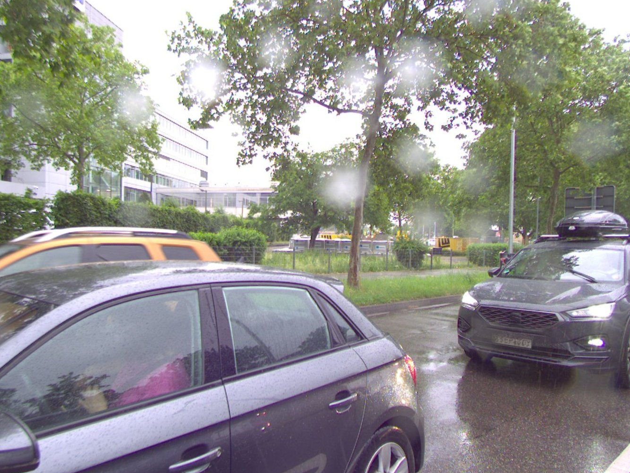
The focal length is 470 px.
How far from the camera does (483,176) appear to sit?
26.2 metres

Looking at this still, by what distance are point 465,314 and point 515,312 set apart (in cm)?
62

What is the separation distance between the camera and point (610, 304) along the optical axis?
17.7 ft

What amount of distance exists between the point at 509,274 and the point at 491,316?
1253 mm

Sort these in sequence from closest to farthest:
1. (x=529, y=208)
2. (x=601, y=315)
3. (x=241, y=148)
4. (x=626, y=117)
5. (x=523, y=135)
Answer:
1. (x=601, y=315)
2. (x=241, y=148)
3. (x=626, y=117)
4. (x=523, y=135)
5. (x=529, y=208)

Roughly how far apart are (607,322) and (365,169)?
42.6 ft

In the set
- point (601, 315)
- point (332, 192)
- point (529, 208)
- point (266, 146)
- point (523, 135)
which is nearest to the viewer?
point (601, 315)

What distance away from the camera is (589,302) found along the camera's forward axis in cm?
537

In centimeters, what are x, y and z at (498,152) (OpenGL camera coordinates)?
(917, 406, -2489)

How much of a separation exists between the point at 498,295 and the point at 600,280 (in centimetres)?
123

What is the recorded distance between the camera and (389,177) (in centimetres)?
1650

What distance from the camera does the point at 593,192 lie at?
3082 centimetres

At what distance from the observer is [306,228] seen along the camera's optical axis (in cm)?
3314

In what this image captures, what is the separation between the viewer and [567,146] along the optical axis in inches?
1016

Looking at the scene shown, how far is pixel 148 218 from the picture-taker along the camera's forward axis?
72.8ft

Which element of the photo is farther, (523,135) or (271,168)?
(523,135)

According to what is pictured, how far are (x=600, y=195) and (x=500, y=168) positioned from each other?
10332 mm

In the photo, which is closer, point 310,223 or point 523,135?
point 523,135

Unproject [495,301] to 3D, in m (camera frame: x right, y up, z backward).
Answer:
(2.13, -0.75, -5.83)

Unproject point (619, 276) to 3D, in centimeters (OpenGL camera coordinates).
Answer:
(387, -50, -645)

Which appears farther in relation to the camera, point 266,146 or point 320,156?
point 320,156

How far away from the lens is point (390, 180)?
16.3 m

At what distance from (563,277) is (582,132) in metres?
20.1
